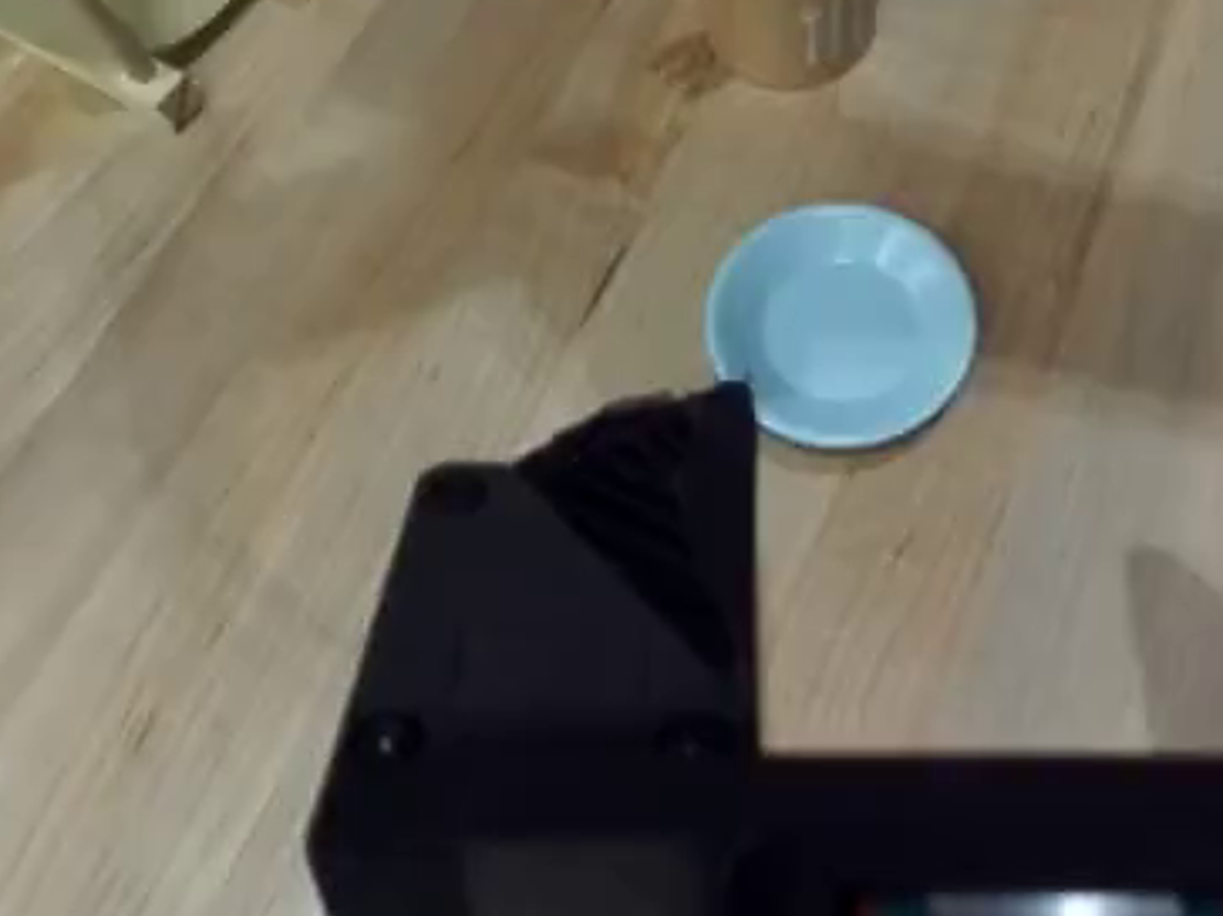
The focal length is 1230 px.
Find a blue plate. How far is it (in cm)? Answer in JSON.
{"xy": [840, 294], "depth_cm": 36.9}
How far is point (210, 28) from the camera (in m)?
0.430
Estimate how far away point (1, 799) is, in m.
0.316
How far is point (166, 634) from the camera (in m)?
0.334
